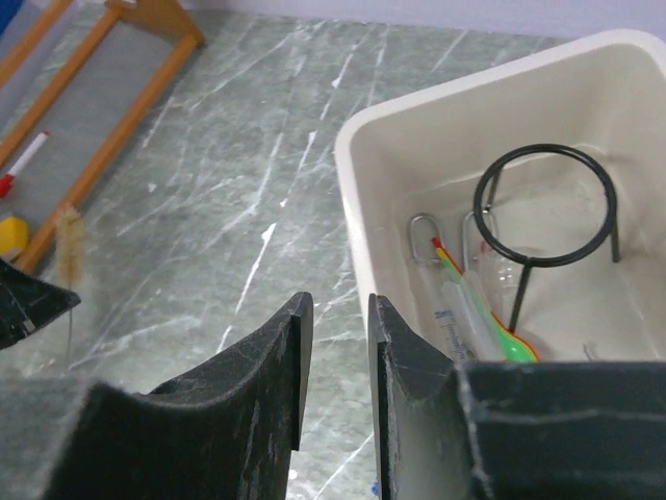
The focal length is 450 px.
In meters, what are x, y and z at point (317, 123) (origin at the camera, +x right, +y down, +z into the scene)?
(-0.016, -0.141, 0.505)

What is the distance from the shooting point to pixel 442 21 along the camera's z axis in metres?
0.489

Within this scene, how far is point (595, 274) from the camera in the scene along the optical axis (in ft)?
1.168

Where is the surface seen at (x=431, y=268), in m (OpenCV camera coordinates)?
(0.086, 0.016, 0.390)

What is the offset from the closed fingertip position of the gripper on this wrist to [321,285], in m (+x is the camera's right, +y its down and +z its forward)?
(-0.013, 0.016, 0.287)

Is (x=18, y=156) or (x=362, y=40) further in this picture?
(x=18, y=156)

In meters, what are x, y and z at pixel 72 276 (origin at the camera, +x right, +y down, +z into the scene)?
(-0.288, 0.029, 0.514)

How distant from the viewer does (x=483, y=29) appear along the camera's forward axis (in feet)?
1.562

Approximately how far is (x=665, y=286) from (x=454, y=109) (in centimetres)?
20.1

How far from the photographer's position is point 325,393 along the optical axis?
39.9 cm

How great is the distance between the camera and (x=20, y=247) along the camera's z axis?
547 millimetres

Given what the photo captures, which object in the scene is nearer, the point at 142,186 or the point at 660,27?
the point at 660,27

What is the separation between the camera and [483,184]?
0.930ft

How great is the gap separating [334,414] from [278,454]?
0.311 m

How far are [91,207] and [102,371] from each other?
20.8 centimetres

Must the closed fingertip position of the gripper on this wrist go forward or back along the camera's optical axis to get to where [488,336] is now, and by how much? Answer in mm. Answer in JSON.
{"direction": "forward", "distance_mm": 188}

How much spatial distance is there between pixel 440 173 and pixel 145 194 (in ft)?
1.187

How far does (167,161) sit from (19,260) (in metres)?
0.205

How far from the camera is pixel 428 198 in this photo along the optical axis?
15.79 inches

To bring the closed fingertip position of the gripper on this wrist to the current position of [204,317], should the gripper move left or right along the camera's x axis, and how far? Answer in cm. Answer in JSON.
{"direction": "left", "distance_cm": 13.2}

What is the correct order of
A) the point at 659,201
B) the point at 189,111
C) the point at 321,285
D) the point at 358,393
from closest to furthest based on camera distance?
the point at 659,201, the point at 358,393, the point at 321,285, the point at 189,111

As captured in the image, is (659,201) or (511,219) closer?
(659,201)

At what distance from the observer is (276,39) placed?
574mm

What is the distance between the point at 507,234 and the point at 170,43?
1.707ft

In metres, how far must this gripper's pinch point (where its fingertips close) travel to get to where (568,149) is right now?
0.207

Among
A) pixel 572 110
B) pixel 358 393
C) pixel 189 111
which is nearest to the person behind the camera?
pixel 572 110

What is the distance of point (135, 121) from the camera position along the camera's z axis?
1.884 ft
